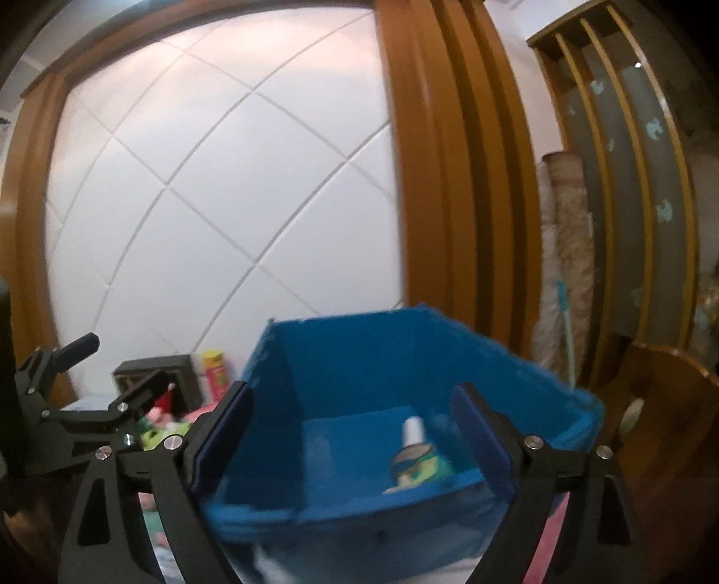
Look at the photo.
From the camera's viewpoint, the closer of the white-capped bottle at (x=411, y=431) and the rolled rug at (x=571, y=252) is the white-capped bottle.
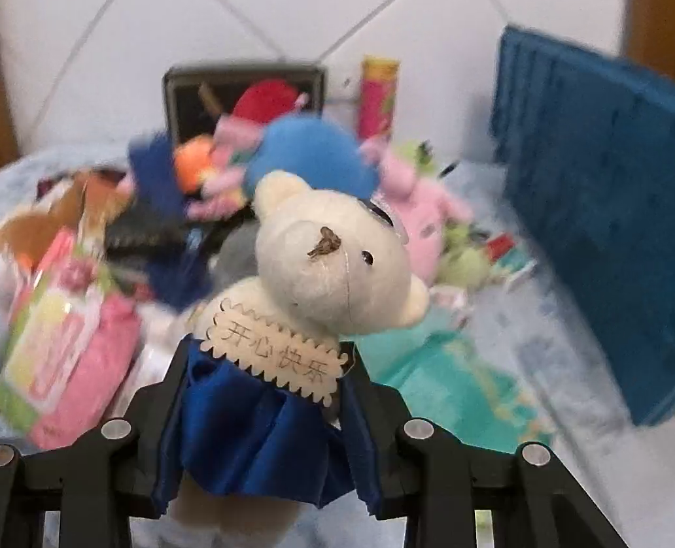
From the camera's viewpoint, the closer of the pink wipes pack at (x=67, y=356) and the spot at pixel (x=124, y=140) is the pink wipes pack at (x=67, y=356).
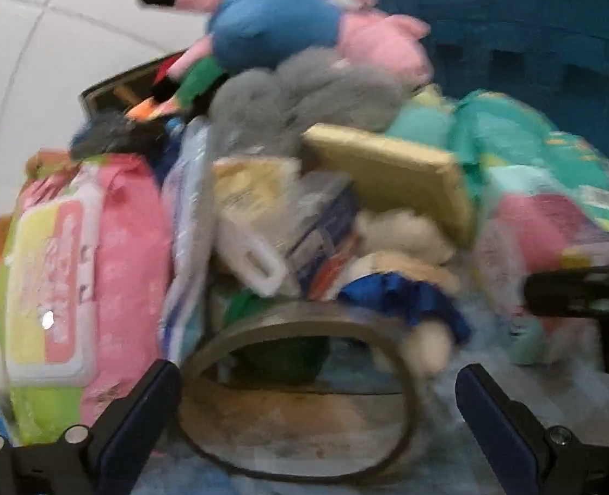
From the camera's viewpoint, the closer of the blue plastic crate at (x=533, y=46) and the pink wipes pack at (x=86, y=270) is the pink wipes pack.
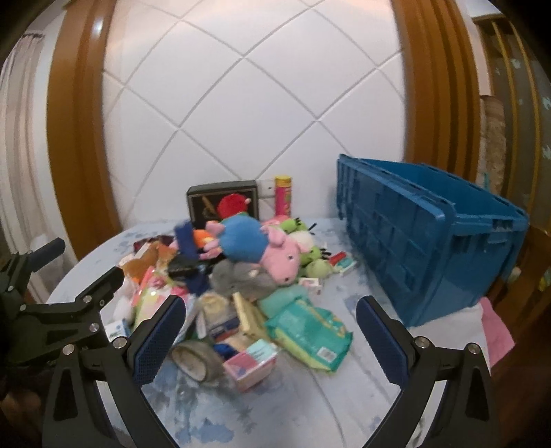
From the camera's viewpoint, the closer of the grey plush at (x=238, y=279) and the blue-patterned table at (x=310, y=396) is the blue-patterned table.
